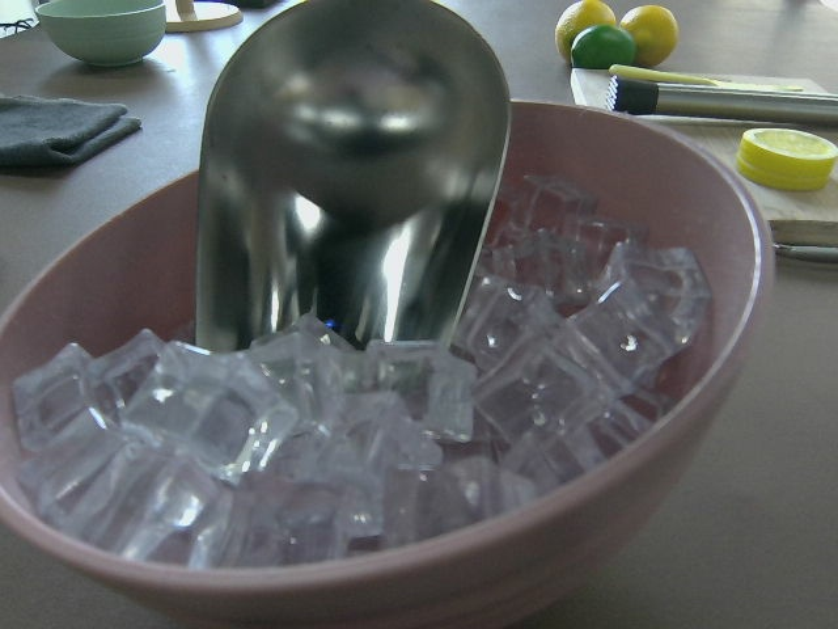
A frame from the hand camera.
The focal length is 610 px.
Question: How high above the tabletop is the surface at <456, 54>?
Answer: Its height is 13.8cm.

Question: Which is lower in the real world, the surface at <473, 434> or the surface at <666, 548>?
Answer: It's the surface at <666, 548>.

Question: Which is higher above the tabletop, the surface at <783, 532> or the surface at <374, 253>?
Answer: It's the surface at <374, 253>.

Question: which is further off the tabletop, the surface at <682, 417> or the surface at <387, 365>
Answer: It's the surface at <682, 417>.

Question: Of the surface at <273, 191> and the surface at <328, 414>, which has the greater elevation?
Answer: The surface at <273, 191> is higher.

